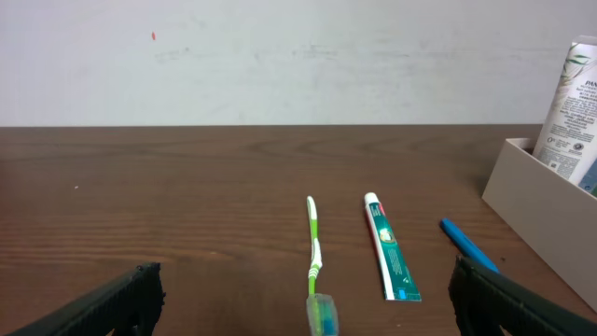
Q1. If the aim is to nudge the toothbrush located at (322, 314) so it ends up nearer the tube located at (564, 150), should the gripper contact the toothbrush located at (322, 314) on its right or left side from the camera's perspective?
A1. left

Q2. To group a napkin with the tube located at (564, 150), which side of the photo, right or left, should it be placed on?
A2. right

Q3. With y growing downward, would a filter keeping objects whose y is greater than the y of the tube located at (564, 150) keep the toothbrush located at (322, 314)?
A3. yes

